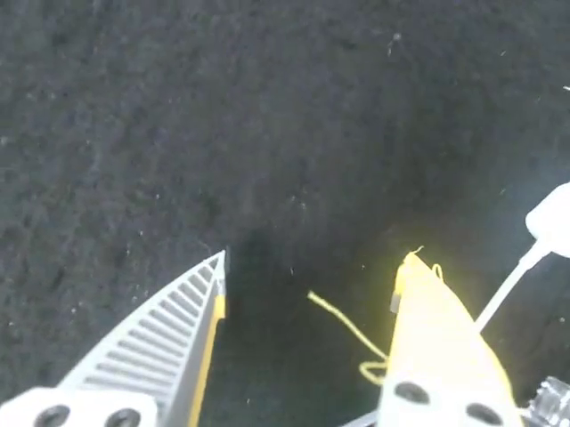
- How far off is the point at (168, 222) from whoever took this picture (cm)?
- Approximately 14.0 centimeters.
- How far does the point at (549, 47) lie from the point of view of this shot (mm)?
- Approximately 162 millimeters.
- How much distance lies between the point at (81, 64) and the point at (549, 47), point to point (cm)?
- Approximately 17.7 centimeters.
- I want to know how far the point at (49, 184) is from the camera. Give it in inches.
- Approximately 5.3 inches.
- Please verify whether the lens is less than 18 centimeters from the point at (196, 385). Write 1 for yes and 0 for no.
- 1
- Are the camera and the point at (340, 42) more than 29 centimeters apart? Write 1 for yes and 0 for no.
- 0
